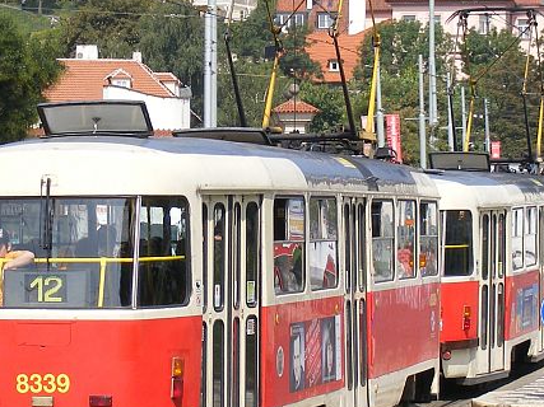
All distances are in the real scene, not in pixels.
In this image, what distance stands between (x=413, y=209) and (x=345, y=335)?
3.57 m

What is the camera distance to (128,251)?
1287cm

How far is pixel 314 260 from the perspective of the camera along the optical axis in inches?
613

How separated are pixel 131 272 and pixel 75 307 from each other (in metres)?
0.46

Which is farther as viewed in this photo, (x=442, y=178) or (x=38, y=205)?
(x=442, y=178)

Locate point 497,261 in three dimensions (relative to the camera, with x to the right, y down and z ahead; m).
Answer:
(3.02, 0.78, 24.77)

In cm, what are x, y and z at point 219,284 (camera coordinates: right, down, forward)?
(-39, 60, 1355)

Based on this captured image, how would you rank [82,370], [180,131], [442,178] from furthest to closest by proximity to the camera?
1. [442,178]
2. [180,131]
3. [82,370]

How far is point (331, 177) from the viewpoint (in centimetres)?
1637

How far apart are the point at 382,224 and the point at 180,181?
532cm

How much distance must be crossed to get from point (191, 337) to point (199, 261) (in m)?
0.57

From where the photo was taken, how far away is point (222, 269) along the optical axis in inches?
536

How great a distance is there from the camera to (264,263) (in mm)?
14296

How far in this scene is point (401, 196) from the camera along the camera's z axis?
63.2 feet

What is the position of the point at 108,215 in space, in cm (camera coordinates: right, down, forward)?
(-115, 9, 1288)

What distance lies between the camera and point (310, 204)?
15.5m

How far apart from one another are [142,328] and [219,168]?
1.60 meters

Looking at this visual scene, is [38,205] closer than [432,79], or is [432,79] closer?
[38,205]

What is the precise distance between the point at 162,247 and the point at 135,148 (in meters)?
0.76

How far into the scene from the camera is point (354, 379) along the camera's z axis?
16.8 m

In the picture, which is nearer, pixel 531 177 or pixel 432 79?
pixel 531 177

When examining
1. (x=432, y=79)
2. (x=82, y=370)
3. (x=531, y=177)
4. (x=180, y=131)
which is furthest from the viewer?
(x=432, y=79)

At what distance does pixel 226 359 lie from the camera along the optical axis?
13.6m
